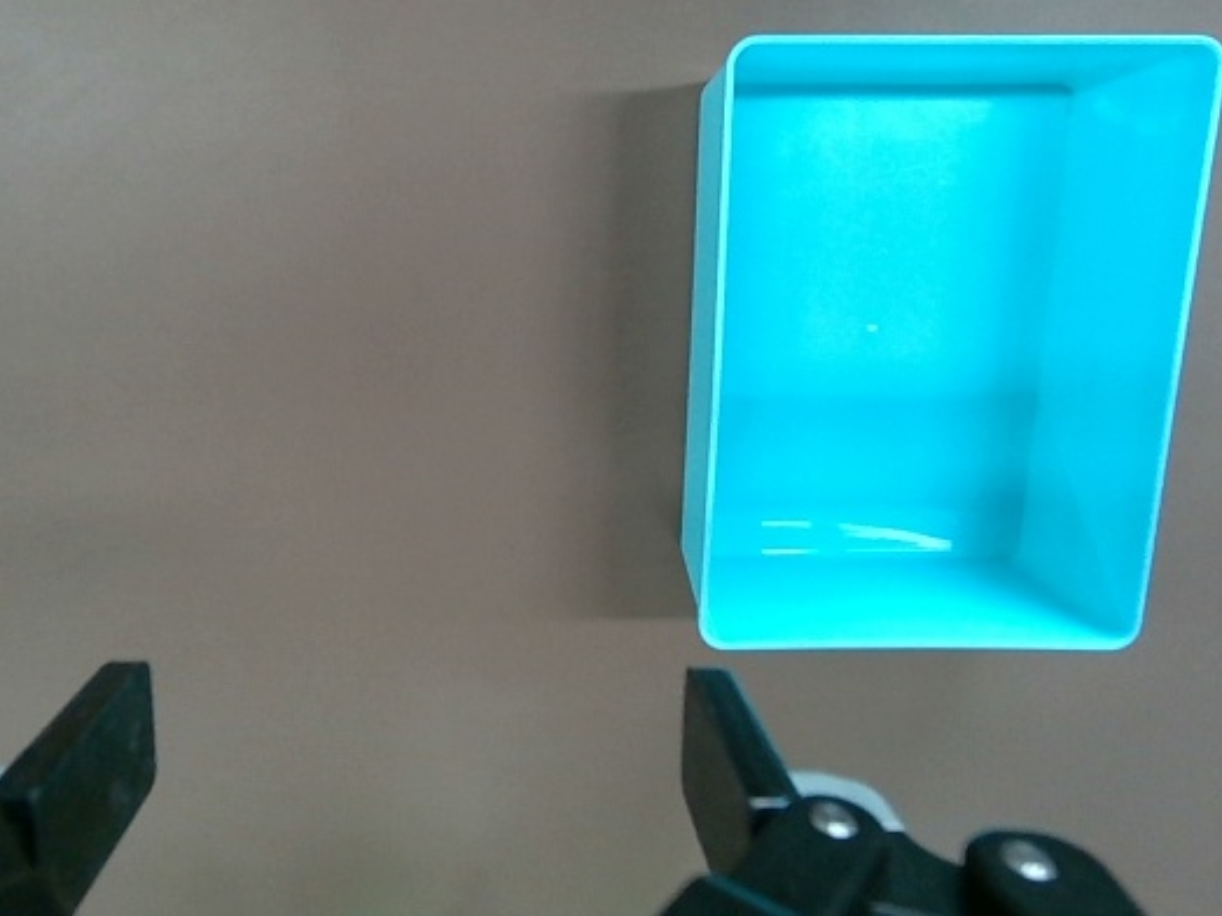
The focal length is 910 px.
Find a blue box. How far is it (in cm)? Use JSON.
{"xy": [945, 225], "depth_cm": 54.6}
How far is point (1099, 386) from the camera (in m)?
0.51
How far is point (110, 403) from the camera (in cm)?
57.4
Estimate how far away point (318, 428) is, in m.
0.57
